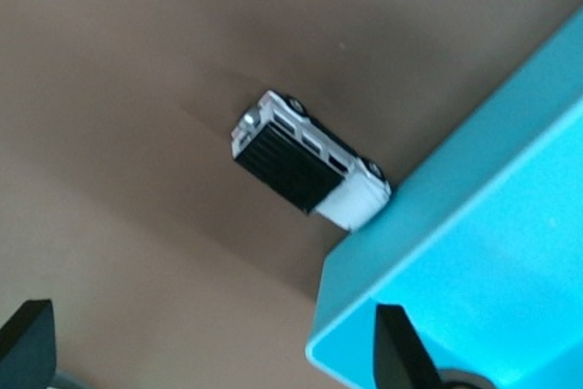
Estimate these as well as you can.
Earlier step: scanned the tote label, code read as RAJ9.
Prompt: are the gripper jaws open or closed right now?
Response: open

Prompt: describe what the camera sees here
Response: A small white and black toy vehicle sits on a brown surface next to a bright blue container, with dark gripper fingers at the bottom edge.

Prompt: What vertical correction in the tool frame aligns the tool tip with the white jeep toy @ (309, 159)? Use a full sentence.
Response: For the arm to point straight at the white jeep toy @ (309, 159), its up/down shift in the gripper's own frame is 6 mm up.

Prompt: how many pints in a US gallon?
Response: 8 pints

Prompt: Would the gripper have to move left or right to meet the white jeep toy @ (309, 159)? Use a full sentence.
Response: With respect to the fingers, the white jeep toy @ (309, 159) is located on the right.

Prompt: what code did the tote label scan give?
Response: The tote label code was RAJ9.

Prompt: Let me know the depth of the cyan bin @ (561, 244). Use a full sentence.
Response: The cyan bin @ (561, 244) appears at a camera distance of 434 mm.

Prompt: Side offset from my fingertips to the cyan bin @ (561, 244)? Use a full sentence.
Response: Laterally, the cyan bin @ (561, 244) lies away from the gripper tips by 259 mm right.

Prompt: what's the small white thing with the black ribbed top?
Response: a toy vehicle

